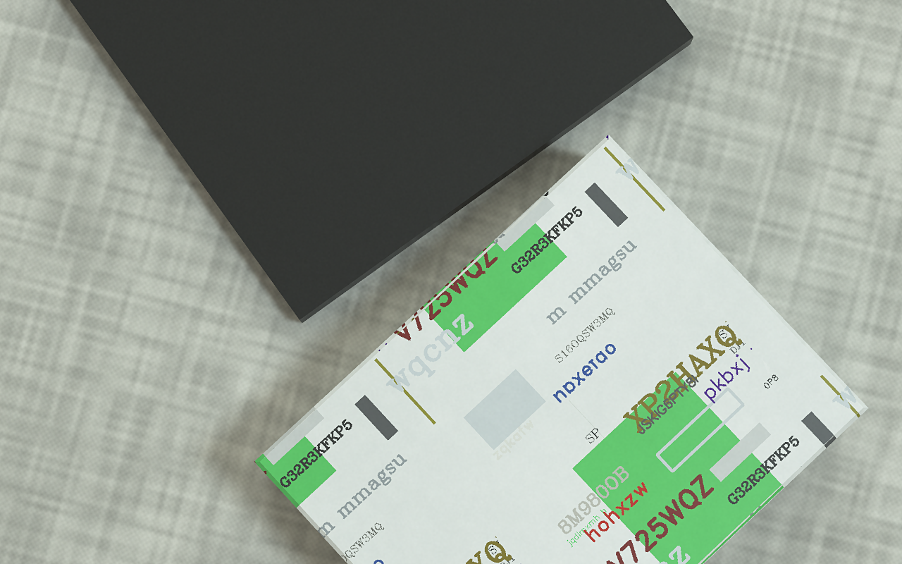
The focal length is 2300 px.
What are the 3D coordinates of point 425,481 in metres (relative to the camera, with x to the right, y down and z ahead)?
(-0.005, 0.038, 0.436)

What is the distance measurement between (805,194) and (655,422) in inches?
2.61

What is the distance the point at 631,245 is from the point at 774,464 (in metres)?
0.050

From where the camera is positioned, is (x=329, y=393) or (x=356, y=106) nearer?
(x=329, y=393)

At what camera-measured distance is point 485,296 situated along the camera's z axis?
44.0 centimetres

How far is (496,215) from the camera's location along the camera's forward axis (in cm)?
47.3

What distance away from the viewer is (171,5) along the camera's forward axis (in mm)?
471

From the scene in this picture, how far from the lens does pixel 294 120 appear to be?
46.8 cm

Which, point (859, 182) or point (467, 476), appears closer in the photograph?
point (467, 476)

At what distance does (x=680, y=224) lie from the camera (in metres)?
0.441

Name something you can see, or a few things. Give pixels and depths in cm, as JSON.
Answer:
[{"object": "box", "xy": [569, 398], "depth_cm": 43.7}]

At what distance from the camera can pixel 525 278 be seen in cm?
44.0

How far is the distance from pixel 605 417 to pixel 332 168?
3.09 inches

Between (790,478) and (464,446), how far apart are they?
0.062 meters

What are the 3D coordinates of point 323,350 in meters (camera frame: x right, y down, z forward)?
(-0.026, 0.014, 0.470)

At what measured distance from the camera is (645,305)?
43.9 cm

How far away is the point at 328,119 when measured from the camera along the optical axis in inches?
18.44
